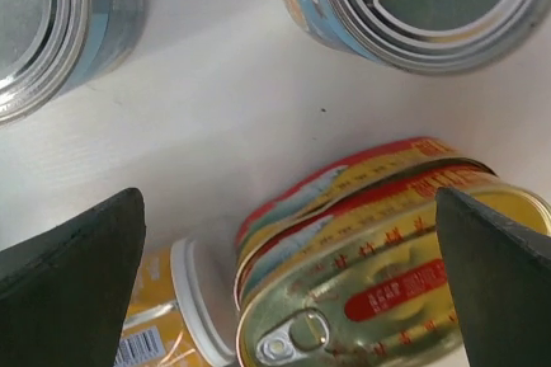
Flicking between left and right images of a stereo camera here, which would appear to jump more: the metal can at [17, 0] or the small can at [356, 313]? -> the metal can
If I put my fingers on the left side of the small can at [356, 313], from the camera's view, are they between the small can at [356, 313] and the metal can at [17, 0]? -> yes
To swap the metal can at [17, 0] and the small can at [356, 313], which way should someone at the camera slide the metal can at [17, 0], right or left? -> right
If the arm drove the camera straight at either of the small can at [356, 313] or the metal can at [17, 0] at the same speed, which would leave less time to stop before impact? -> the metal can
